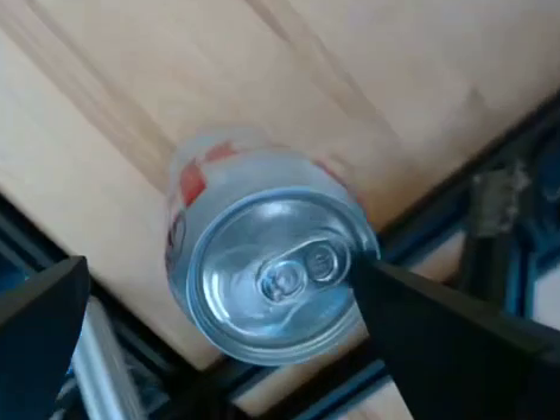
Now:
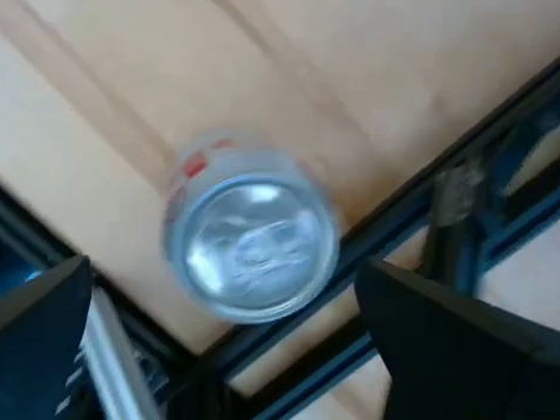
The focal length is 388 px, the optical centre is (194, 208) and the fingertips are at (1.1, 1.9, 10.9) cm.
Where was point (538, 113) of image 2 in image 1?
out of view
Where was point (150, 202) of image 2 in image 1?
[151, 203]
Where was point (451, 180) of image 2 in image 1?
[490, 185]
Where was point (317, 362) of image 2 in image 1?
[331, 382]
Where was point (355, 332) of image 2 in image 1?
[370, 355]
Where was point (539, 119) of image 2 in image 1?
out of view
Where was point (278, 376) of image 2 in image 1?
[288, 396]
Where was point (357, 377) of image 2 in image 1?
[376, 404]
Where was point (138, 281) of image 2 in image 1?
[135, 290]
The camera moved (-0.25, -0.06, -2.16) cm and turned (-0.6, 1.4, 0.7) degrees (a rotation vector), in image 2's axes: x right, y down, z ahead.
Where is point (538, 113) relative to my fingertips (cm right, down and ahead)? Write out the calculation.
Match in image 1: out of view, so can't triangulate
Depth ≈ 20.9 cm
Right of the camera ≈ 18.8 cm
Down from the camera ≈ -5.2 cm
From the fingertips = (right, down, depth) - fingertips = (18.8, -5.2, 20.9) - (1.1, 1.9, 10.9) = (17.7, -7.1, 10.0) cm
Is that point where the fingertips would close? no
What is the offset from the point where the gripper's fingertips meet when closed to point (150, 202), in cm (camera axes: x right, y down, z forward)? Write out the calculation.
Match in image 1: (151, 203)
Lens distortion: small
Corrected for the turn = (151, 203) rotated by (0.6, -1.4, -0.7) degrees = (141, 199)
Disparity in x = 141 - 150 = -9 px, too small to triangulate
Depth ≈ 25.8 cm
Right of the camera = (x - centre x) × depth / focal length = (150 - 194) × 25.8 / 388 = -2.9 cm
Down from the camera = (y - centre y) × depth / focal length = (202 - 208) × 25.8 / 388 = -0.4 cm
From the fingertips = (right, down, depth) - fingertips = (-2.9, -0.4, 25.8) - (1.1, 1.9, 10.9) = (-4.0, -2.3, 14.9) cm
Is that point where the fingertips would close? no
